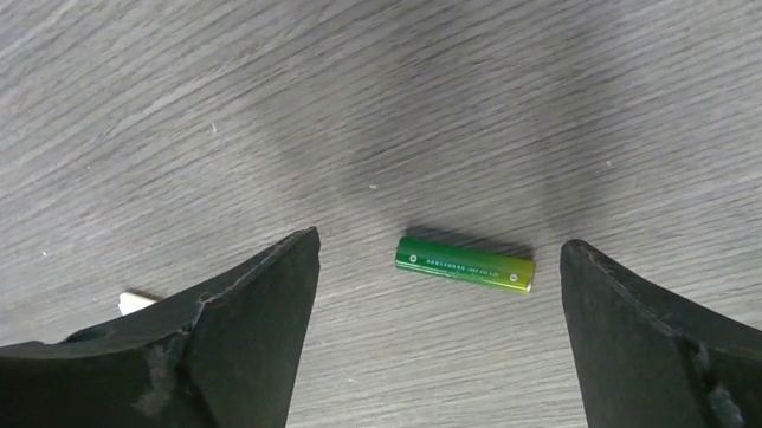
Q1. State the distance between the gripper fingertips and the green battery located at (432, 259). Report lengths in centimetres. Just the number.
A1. 1.1

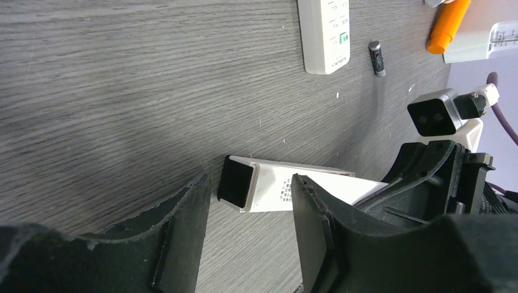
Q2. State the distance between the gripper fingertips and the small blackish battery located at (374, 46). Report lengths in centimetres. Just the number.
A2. 20.3

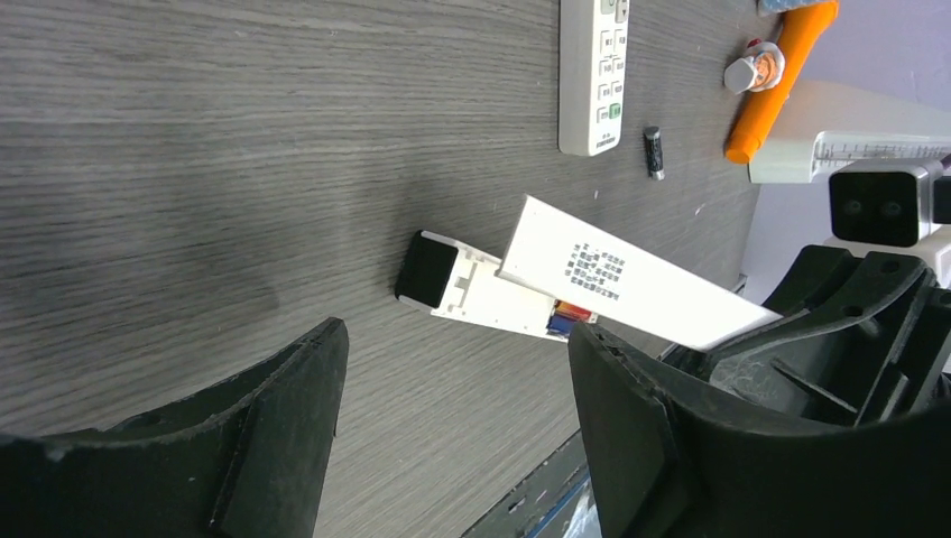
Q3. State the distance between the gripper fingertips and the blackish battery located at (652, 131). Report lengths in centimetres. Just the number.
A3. 25.1

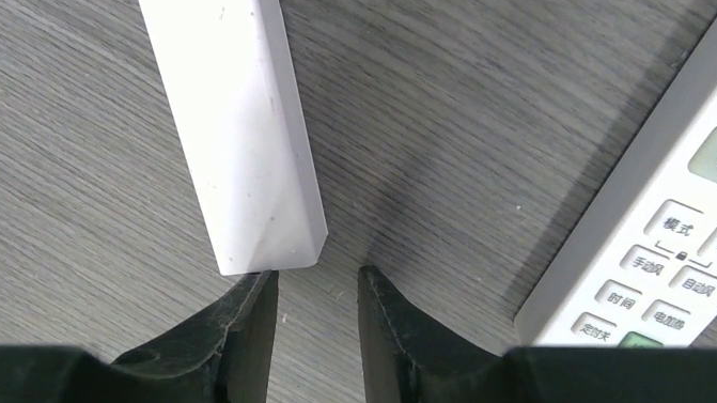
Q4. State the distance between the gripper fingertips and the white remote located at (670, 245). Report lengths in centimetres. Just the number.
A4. 9.6

